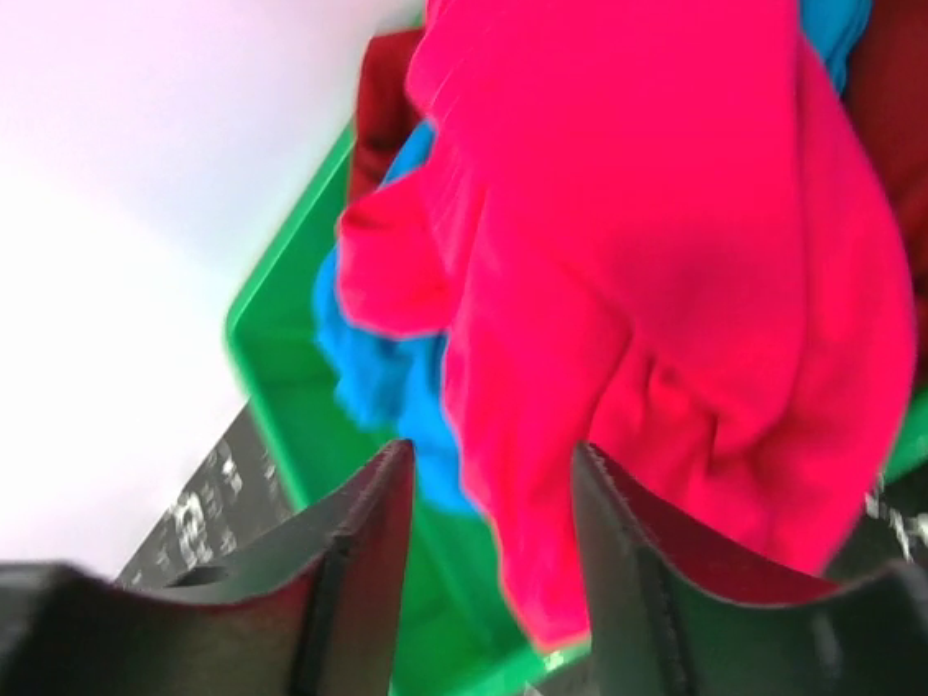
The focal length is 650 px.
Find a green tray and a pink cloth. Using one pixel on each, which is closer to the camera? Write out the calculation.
Green tray: at (467, 659), depth: about 31.8 cm
Pink cloth: at (646, 237), depth: about 16.8 cm
Depths: 16.8 < 31.8
Answer: pink cloth
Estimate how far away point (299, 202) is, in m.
0.323
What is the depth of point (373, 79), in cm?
25.8
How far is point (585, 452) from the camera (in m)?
0.136
